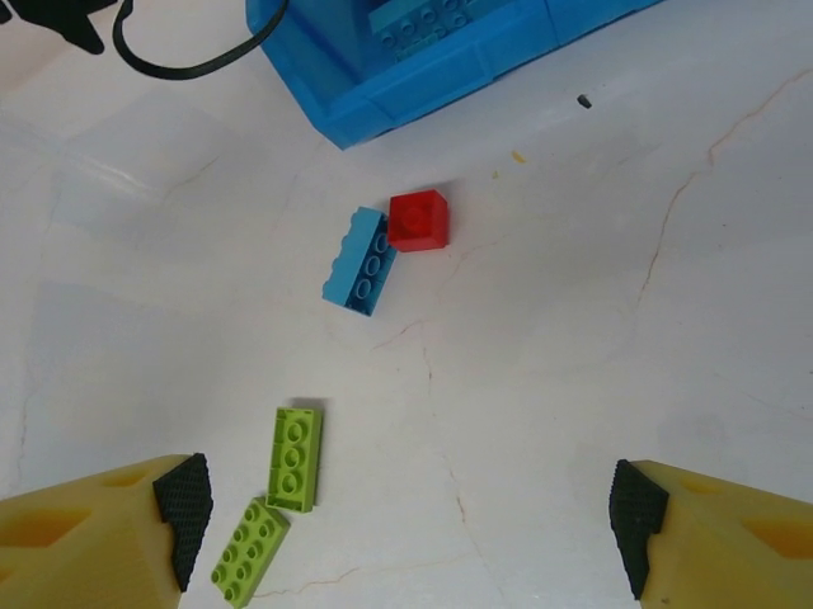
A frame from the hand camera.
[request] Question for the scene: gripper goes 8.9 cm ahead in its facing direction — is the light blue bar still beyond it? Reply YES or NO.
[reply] YES
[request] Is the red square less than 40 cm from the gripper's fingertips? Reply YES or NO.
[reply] YES
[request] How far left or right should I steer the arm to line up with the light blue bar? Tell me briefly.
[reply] Close to 3.0 cm left.
